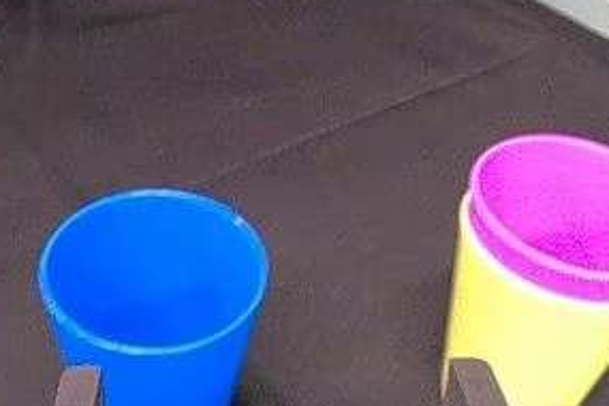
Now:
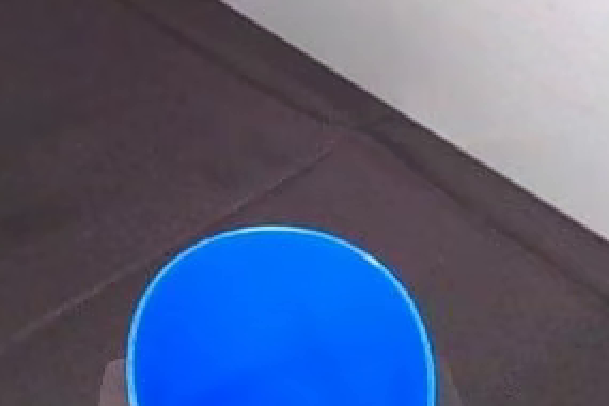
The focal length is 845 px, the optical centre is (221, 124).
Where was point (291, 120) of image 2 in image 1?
[490, 26]
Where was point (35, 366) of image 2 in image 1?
[284, 175]
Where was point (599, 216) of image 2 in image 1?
out of view
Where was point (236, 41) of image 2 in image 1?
out of view
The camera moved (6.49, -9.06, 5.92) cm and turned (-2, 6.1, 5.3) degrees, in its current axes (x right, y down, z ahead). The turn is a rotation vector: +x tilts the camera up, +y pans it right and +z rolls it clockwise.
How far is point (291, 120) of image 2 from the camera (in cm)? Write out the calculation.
In image 1: (490, 26)
Lens distortion: small
With the camera's turn undone = (490, 26) rotated by (2, -6.1, -5.3) degrees = (384, -21)
Shift in y = -21 - 120 = -141 px
Pixels from centre = -21 - 124 = -145 px
Depth = (focal length × move down - pixels from centre × move ahead) / shift = (845 × (-9.06) - (-145) × 5.92) / (-141) = (-7655.7 - (-858.4)) / (-141) = -6797.3 / (-141) = 48.2 cm
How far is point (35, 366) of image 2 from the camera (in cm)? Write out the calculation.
In image 1: (284, 175)
Lens distortion: small
With the camera's turn undone = (284, 175) rotated by (2, -6.1, -5.3) degrees = (197, 144)
Shift in y = 144 - 366 = -222 px
Pixels from centre = 144 - 124 = 20 px
Depth = (focal length × move down - pixels from centre × move ahead) / shift = (845 × (-9.06) - 20 × 5.92) / (-222) = (-7655.7 - 118.4) / (-222) = -7774.1 / (-222) = 35.0 cm
